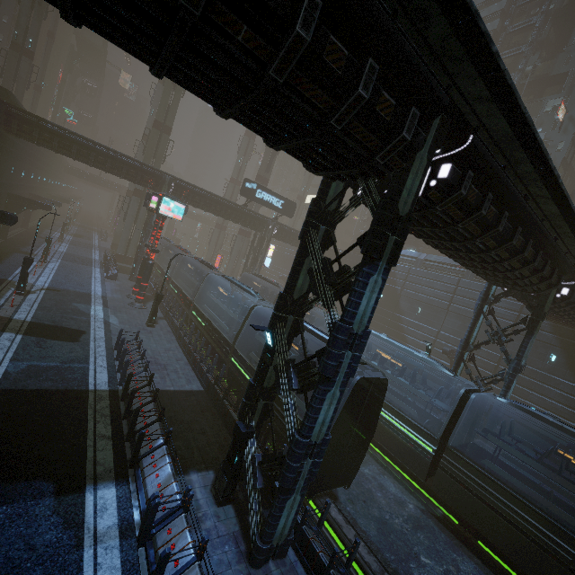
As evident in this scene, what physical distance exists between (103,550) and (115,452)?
310cm

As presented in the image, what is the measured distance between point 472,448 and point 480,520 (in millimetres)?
3367

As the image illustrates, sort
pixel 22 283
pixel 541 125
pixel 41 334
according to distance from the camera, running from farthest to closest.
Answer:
pixel 541 125
pixel 22 283
pixel 41 334

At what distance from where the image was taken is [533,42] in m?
40.3

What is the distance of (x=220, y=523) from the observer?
8.21m

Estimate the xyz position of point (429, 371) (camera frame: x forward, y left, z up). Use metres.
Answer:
(31.30, -15.40, -9.14)

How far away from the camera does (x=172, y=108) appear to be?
1473 inches

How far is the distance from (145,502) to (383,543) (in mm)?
8817

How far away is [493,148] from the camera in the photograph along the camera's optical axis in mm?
7375

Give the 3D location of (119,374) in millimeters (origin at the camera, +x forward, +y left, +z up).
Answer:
(13602, 7970, -4102)

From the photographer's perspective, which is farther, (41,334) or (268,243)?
(268,243)

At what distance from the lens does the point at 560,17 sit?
4025 cm

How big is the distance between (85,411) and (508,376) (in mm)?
19362

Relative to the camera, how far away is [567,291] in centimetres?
1495

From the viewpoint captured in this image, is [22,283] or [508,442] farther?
[22,283]

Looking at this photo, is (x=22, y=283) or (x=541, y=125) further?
(x=541, y=125)

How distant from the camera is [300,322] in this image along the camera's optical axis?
30.4 ft

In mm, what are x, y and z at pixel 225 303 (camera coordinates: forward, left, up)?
(19797, 4238, -1083)

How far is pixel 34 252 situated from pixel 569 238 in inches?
1622

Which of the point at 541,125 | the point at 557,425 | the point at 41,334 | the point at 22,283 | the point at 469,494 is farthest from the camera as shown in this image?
the point at 541,125

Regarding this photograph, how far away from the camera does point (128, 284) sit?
29797 millimetres

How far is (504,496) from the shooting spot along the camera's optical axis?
436 inches

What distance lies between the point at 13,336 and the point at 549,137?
57.7 meters
